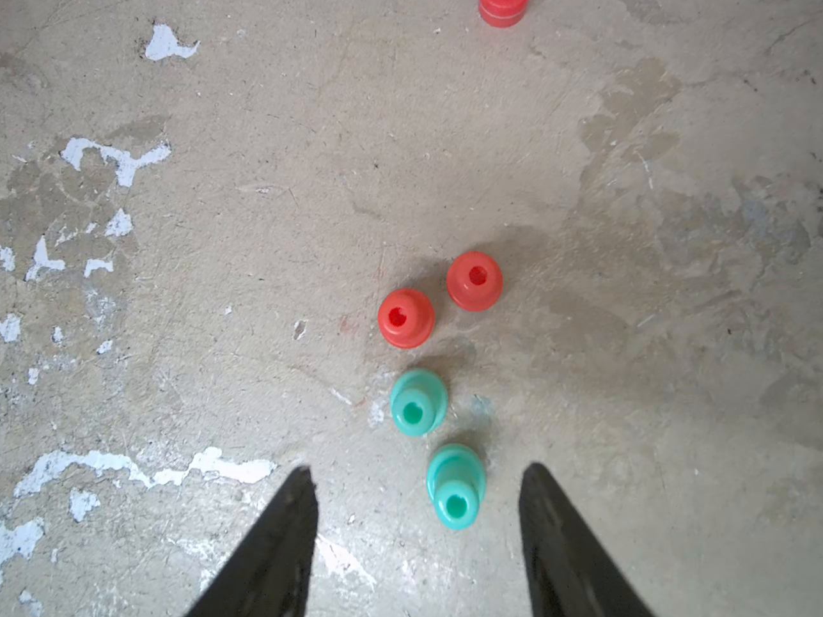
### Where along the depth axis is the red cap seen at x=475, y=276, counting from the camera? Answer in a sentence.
Relative to the camera, the red cap seen at x=475, y=276 sits at a depth of 7.2 inches.

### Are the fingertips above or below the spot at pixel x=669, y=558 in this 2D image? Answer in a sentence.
The fingertips appear above the spot at pixel x=669, y=558 in the 2D image.

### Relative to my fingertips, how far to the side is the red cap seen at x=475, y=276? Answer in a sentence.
The left/right gap between the gripper fingers and the red cap seen at x=475, y=276 measures 0.9 inches to the right.

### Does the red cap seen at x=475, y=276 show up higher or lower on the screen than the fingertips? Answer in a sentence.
In the shot, the red cap seen at x=475, y=276 appears higher than the fingertips.

